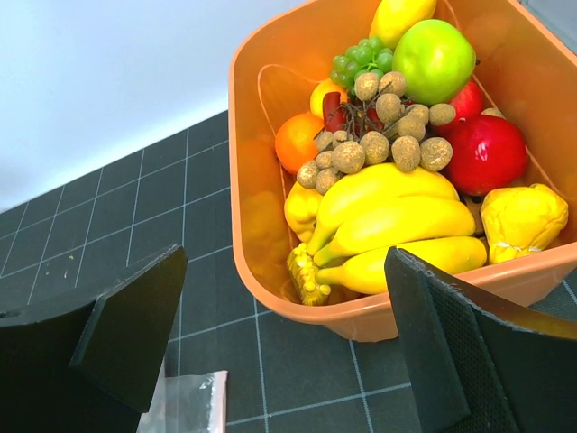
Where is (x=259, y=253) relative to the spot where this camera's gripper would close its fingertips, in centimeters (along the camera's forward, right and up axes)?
(14.4, -2.3, -1.3)

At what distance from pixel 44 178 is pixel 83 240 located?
24.8 cm

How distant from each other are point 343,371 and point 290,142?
0.255m

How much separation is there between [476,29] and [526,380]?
40.6 cm

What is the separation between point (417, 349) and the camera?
114mm

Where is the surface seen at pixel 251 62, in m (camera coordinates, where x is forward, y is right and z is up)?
(0.435, -0.048, 0.190)

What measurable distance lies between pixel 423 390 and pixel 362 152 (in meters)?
0.200

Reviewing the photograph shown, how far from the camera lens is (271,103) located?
0.473 m

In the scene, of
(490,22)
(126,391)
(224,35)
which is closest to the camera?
(126,391)

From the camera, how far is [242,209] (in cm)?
29.5

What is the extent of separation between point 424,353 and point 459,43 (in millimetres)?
291

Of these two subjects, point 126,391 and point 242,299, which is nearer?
point 126,391

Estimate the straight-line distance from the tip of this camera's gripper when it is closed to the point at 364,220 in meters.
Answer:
0.138

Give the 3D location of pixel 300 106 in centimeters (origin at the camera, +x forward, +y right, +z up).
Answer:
(50.8, 1.6, 15.7)

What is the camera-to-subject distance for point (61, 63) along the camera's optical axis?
1.887 ft

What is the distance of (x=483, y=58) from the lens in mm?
369

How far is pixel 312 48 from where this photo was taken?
1.503ft

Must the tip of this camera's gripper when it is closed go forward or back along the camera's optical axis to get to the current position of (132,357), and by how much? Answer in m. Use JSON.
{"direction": "back", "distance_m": 0.047}

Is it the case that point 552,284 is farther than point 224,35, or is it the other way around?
point 224,35

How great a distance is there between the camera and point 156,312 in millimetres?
119

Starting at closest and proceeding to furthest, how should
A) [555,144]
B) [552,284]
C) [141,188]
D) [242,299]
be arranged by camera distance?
[552,284] → [555,144] → [242,299] → [141,188]

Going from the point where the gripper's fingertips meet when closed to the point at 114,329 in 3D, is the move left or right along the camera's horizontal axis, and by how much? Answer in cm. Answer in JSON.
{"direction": "left", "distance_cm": 4.3}

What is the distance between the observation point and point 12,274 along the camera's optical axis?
2.143 feet

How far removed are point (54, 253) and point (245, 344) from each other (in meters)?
0.448

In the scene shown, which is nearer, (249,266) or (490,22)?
(249,266)

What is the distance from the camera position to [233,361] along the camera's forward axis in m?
0.404

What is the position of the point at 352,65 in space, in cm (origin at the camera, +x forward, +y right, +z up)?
(40.3, 7.1, 17.3)
